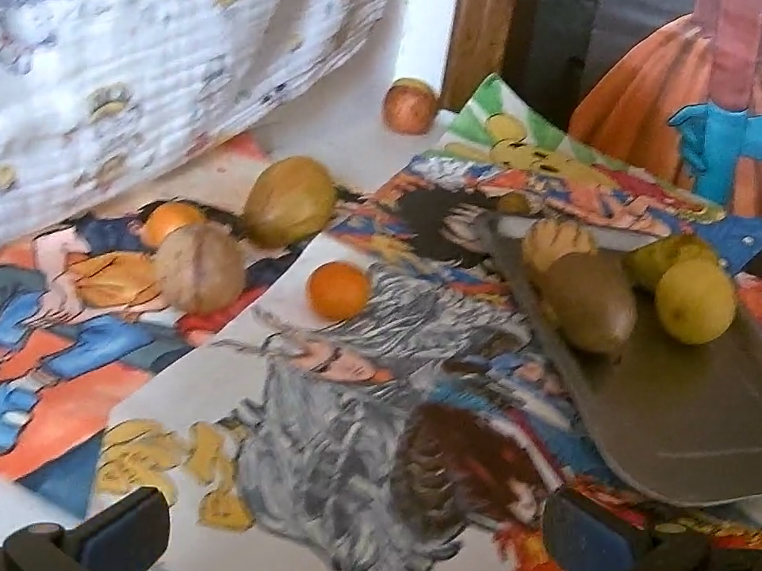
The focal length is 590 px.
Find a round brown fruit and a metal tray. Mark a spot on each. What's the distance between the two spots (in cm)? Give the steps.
Round brown fruit: at (199, 263), depth ≈ 27.6 cm
Metal tray: at (723, 421), depth ≈ 28.3 cm
Offset across the image ≈ 29.4 cm
Depth offset = 28.3 − 27.6 = 0.7 cm
Straight-line distance = √(offset across the image² + depth offset²) = √(29.4² + 0.7²) = 29.4 cm
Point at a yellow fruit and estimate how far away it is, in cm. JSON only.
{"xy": [697, 292], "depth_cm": 32.6}
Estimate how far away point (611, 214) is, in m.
0.502
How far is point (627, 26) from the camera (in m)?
0.766
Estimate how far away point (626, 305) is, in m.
0.301
